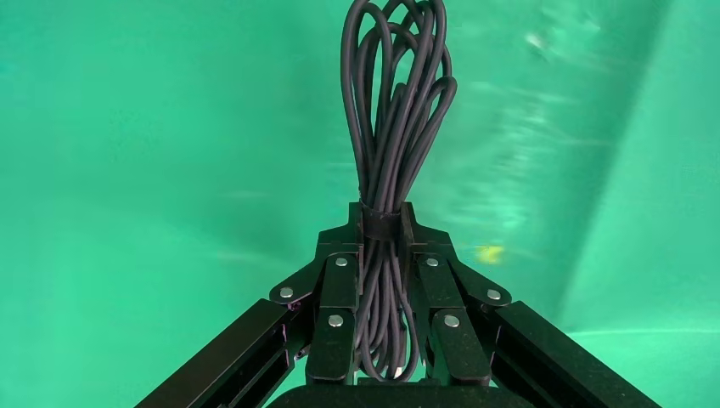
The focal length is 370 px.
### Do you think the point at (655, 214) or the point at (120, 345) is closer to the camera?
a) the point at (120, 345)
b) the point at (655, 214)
b

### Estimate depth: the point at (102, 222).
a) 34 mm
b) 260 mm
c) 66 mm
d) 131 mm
b

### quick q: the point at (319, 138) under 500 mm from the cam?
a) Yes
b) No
a

